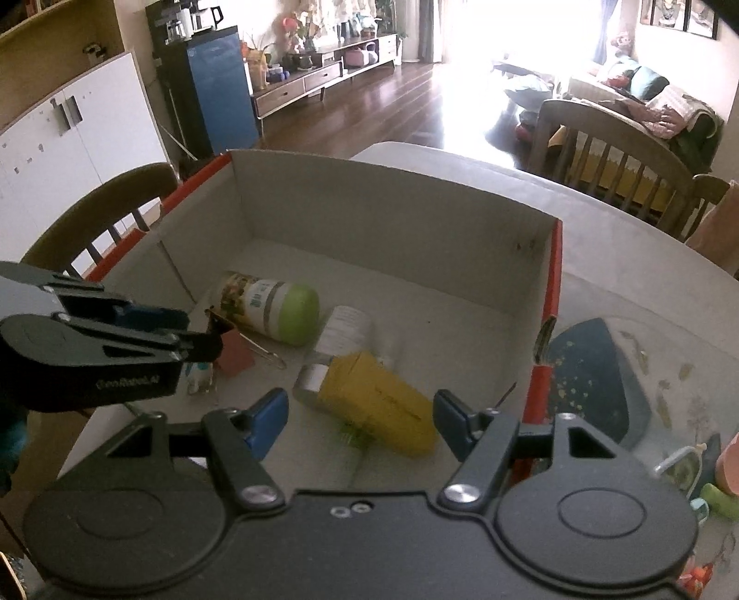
Query: If I'm looking through this camera, how far away is the pink clip at pixel (233, 355)? (in cm)
Result: 24.5 cm.
Query: What distance is the yellow box at pixel (379, 401) from the camera at? (in cm)
Result: 19.3 cm.
Query: Judging by depth only, is the green-capped jar at pixel (273, 306) nearer to the viewer than the red-edged cardboard box at pixel (552, 276)?
Result: Nope.
Query: How much extra depth does the spot at pixel (511, 116) have over the spot at pixel (519, 372)? (in cm)
Result: 221.0 cm.
Query: Give the depth of the white bottle at pixel (342, 330) relative to the camera. (in cm)
Result: 23.1 cm.
Query: I'm trying to figure out if the spot at pixel (601, 472) or the spot at pixel (641, 421) is closer to the camera. Which?
Result: The spot at pixel (601, 472).
Query: How far does the dark blue mat at pixel (596, 374) lie from the point of view of this shot? (in cm)
Result: 24.2 cm.
Query: Estimate, in the real 3D scene, the distance from the white bottle at pixel (342, 330) to the green-capped jar at pixel (273, 306). (in cm)
Result: 5.4 cm.
